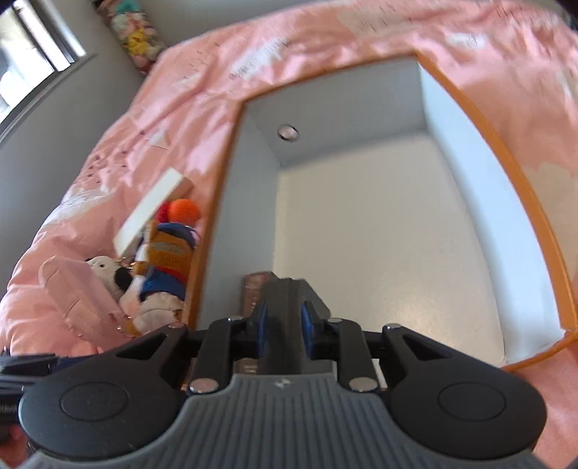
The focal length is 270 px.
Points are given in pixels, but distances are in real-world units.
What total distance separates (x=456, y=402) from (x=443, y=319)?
18.0 cm

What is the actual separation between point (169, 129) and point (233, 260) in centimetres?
43.6

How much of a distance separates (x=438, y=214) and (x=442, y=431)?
25.0 cm

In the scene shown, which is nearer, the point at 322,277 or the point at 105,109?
the point at 322,277

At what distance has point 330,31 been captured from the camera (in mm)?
506

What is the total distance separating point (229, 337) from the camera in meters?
0.082

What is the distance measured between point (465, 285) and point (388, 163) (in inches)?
6.74

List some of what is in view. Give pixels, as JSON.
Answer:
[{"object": "dark grey block", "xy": [289, 307]}]

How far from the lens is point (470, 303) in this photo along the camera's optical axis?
0.189 metres

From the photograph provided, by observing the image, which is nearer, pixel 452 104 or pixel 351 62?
pixel 452 104

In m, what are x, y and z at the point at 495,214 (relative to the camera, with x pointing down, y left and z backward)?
(-0.022, -0.164, -0.163)

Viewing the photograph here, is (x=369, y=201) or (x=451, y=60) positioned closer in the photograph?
(x=369, y=201)

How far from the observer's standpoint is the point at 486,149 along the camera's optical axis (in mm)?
152

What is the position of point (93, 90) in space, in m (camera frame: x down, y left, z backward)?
(-1.009, 1.258, -1.242)

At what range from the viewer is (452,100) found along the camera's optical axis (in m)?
0.183

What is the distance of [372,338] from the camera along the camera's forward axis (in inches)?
3.37

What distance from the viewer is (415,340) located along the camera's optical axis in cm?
7.6

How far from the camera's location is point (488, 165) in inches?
6.09
